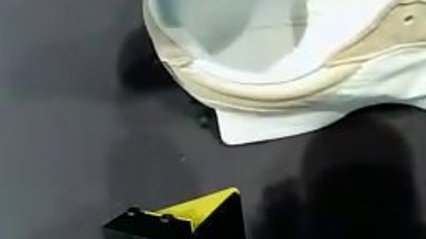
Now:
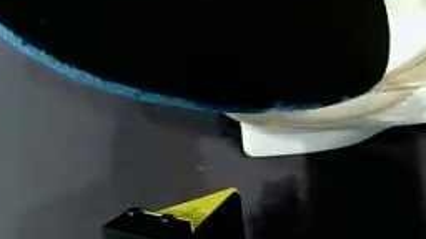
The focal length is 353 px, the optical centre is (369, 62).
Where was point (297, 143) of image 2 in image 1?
[270, 128]
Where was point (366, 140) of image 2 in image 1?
[337, 121]
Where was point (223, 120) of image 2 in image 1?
[200, 109]
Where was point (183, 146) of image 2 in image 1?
[167, 142]
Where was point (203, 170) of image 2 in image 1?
[186, 162]
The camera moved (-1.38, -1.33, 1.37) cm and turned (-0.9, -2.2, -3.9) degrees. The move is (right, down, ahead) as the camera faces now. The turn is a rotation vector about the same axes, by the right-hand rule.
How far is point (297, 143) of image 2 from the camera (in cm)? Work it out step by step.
Match in image 1: (270, 128)
Lens distortion: too large to triangulate
Estimated depth ≈ 20.0 cm
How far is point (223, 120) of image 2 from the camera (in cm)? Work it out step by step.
Match in image 1: (200, 109)
Lens distortion: too large to triangulate
Estimated depth ≈ 21.7 cm
